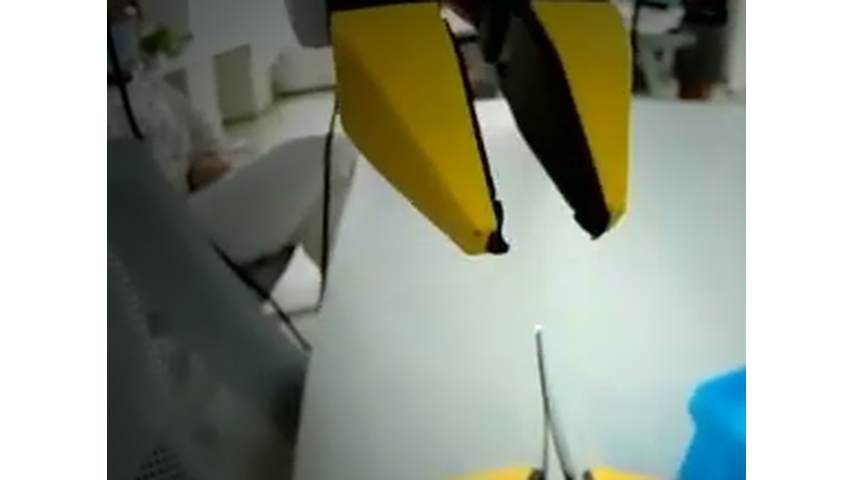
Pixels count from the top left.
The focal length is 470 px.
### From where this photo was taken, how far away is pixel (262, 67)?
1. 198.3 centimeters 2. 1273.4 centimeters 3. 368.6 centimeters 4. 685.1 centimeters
3

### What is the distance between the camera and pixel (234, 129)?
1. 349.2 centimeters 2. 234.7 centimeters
1

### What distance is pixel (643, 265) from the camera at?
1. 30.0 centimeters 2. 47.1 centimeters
1

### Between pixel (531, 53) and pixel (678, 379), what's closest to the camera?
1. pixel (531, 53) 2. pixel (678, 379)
1

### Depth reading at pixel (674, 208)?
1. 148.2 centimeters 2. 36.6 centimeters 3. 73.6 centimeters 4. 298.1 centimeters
2

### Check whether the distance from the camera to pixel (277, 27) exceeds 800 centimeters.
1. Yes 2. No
2

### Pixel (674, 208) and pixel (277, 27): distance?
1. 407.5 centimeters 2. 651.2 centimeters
1

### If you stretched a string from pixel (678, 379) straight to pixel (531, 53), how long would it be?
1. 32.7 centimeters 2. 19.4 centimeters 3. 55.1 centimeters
2

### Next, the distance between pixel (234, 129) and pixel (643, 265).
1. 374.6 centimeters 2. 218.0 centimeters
1

